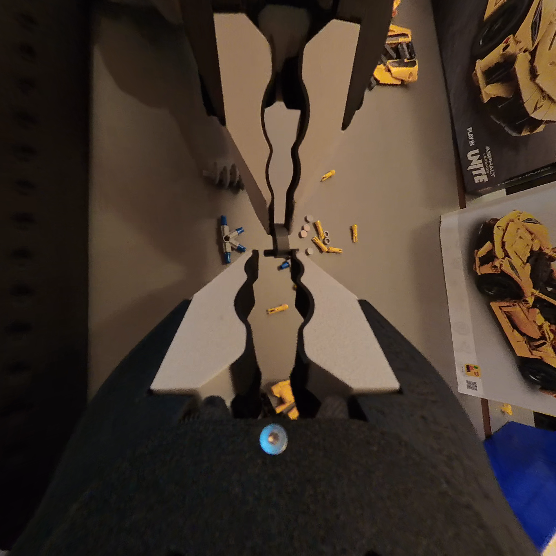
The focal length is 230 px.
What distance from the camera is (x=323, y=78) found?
0.112m

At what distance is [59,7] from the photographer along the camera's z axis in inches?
6.18

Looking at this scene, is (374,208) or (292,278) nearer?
(292,278)

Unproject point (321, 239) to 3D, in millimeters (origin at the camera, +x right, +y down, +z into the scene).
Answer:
(48, -43, 258)

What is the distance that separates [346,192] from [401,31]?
284 mm

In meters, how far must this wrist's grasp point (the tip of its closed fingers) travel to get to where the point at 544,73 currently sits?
0.463

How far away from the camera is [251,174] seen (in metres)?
0.129

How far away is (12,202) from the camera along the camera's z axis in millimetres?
137

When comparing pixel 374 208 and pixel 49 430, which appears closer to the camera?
pixel 49 430

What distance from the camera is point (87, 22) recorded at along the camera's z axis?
17.4 cm

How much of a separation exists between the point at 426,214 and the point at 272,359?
317 millimetres

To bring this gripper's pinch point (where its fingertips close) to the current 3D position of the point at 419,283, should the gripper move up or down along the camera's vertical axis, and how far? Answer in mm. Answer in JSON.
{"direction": "down", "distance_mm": 23}

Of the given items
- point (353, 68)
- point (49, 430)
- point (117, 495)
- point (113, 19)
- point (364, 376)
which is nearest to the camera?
point (117, 495)

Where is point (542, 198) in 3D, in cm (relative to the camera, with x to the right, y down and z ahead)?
(30.7, -9.3, 27.1)

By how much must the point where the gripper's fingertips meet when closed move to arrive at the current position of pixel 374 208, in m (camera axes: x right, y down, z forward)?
(0.126, -0.076, 0.151)

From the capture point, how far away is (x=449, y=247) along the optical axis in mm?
351

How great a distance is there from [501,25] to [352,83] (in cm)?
45.1

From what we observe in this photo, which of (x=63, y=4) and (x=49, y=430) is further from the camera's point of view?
(x=63, y=4)

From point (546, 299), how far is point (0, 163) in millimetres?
502

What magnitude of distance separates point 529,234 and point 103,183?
445 millimetres

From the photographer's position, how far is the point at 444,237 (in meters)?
0.357

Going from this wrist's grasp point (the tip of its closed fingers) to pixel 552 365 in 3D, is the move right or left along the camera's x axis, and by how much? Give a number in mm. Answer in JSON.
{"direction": "right", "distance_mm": 321}

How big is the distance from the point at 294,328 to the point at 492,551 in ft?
0.659

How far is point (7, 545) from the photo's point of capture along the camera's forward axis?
0.410 feet

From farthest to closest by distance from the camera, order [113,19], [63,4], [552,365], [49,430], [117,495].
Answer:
[552,365] → [113,19] → [63,4] → [49,430] → [117,495]

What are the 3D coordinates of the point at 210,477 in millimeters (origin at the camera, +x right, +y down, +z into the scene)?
(-13, 38, 44)

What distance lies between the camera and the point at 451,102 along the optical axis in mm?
400
